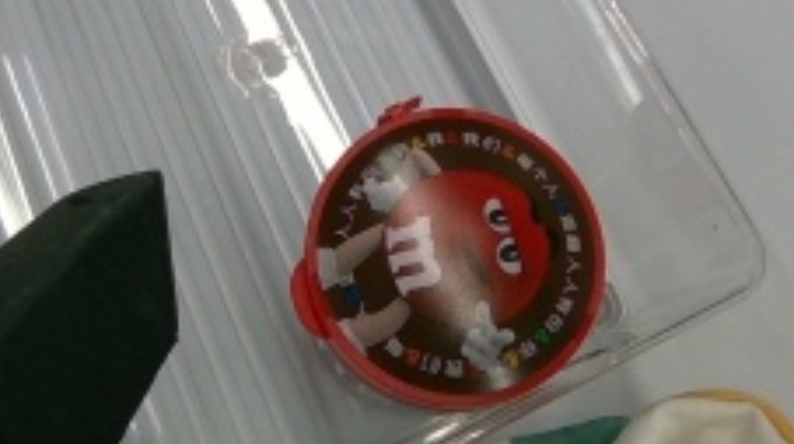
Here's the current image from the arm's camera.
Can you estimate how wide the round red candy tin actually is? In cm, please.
I'd estimate 6.2 cm.
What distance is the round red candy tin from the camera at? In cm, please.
It's about 15.4 cm away.
